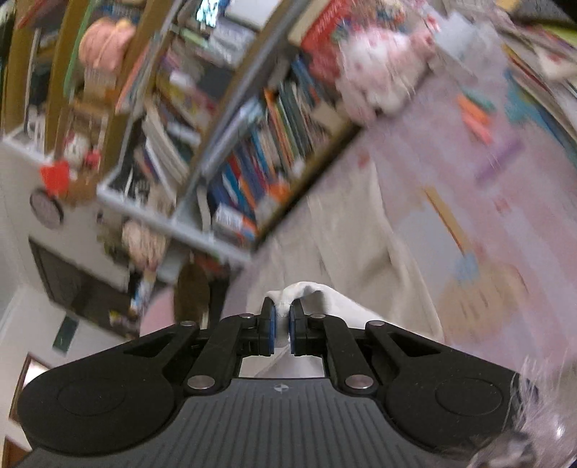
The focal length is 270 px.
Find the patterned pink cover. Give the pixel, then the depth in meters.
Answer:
[445,150], 0.329 meters

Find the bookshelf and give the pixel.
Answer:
(234,151)

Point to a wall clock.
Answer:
(46, 209)

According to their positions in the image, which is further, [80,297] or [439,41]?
[80,297]

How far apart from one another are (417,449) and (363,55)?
581mm

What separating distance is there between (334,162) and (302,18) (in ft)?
1.30

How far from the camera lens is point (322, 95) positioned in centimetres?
61.9

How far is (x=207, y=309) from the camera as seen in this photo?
0.99 metres

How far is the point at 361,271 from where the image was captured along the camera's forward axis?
1.299 ft

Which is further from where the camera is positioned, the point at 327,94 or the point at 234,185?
the point at 234,185

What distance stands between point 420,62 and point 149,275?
4.454 ft

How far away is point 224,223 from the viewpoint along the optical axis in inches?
34.55

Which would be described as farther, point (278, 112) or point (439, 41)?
point (278, 112)

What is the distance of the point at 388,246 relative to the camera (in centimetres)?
37.0

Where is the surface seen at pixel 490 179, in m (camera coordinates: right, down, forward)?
(0.250, -0.072, 0.240)

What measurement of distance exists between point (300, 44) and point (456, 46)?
382 mm

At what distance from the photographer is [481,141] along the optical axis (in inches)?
10.35

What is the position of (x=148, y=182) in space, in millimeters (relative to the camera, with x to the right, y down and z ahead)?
(-437, -194, 813)

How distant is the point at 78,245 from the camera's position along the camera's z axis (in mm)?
2110

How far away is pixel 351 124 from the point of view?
0.61 meters
